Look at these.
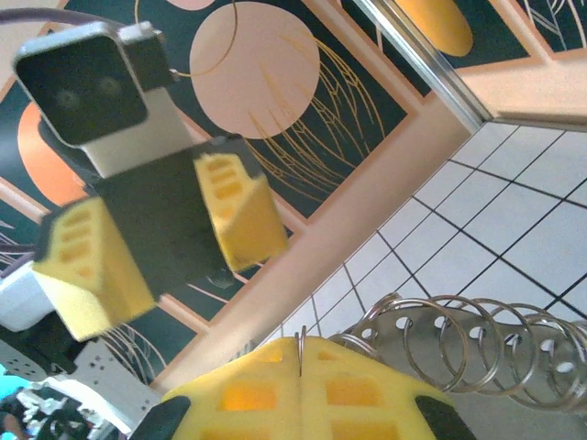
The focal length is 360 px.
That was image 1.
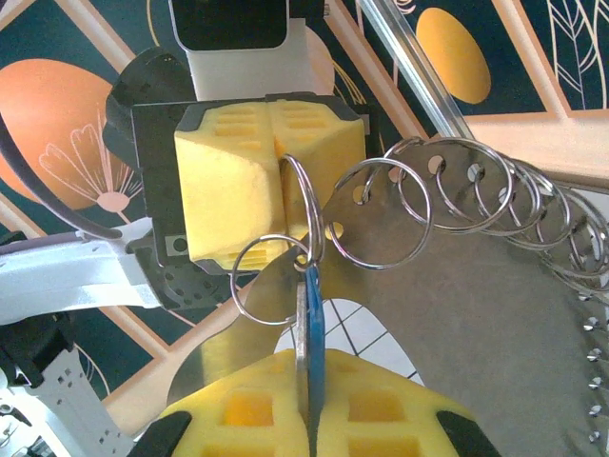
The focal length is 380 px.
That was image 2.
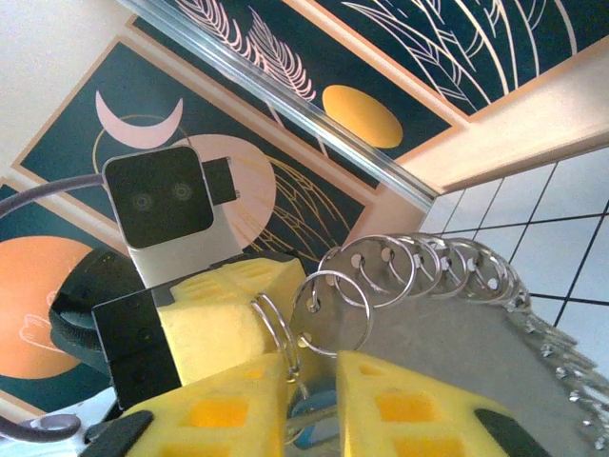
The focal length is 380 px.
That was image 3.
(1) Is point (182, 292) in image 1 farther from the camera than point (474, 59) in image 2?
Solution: Yep.
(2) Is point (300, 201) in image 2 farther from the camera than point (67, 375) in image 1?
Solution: Nope.
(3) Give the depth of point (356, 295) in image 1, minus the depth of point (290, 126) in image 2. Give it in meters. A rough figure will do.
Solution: 0.56 m.
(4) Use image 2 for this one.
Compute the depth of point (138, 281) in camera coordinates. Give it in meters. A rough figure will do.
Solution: Roughly 0.27 m.
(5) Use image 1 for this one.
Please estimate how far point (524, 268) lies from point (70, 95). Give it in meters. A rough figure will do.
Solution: Roughly 0.46 m.
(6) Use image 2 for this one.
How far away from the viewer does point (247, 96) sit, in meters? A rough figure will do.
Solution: Roughly 0.15 m.
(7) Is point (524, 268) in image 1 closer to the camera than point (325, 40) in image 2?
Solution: Yep.
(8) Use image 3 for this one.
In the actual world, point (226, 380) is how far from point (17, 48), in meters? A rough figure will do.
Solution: Roughly 0.90 m.
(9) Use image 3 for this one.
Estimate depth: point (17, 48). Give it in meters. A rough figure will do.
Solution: Roughly 0.70 m.
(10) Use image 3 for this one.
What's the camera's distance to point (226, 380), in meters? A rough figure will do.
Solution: Roughly 0.07 m.
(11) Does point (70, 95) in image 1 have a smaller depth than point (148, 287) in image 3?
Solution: Yep.
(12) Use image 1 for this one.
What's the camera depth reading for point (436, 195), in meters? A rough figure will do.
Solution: Roughly 0.67 m.
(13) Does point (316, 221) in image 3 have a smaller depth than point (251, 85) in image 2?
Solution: Nope.
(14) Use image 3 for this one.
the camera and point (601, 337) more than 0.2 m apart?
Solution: Yep.
